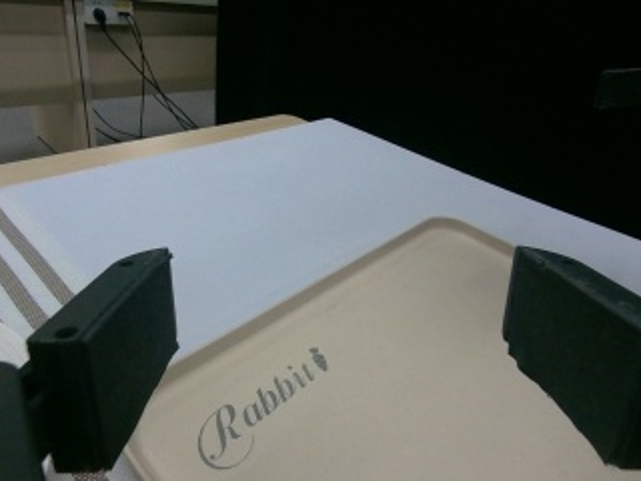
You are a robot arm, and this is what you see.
Question: In this picture, how far from the camera is the tray at <403, 341> in metres? Digits only.
Answer: 0.312

Question: Estimate depth: the spot at pixel <509, 455>. Measure in metres. Digits only.
Answer: 0.250

Question: i need the depth for the spot at pixel <487, 341>
Measure in metres. Digits only.
Answer: 0.329

Question: Please compute the straight-line distance between the tray at <403, 341> and the spot at pixel <169, 25>. Measure in metres. Digits only.
Answer: 1.686

